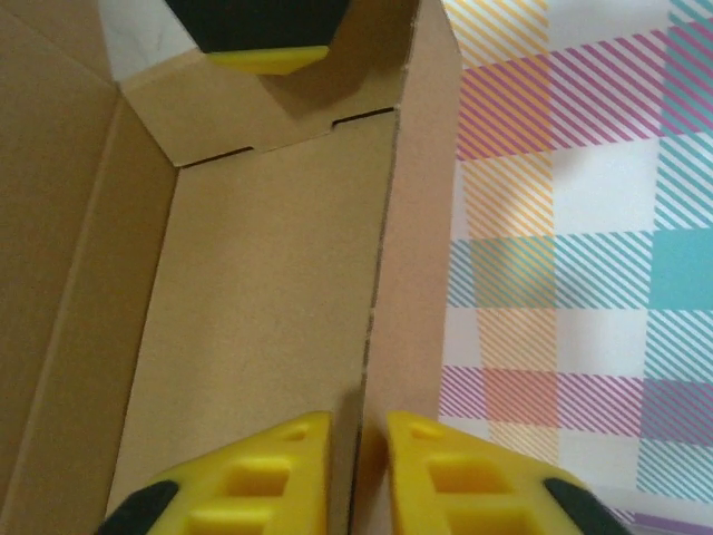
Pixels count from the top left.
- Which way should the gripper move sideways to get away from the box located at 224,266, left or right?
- right
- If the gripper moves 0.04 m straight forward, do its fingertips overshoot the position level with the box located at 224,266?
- nope
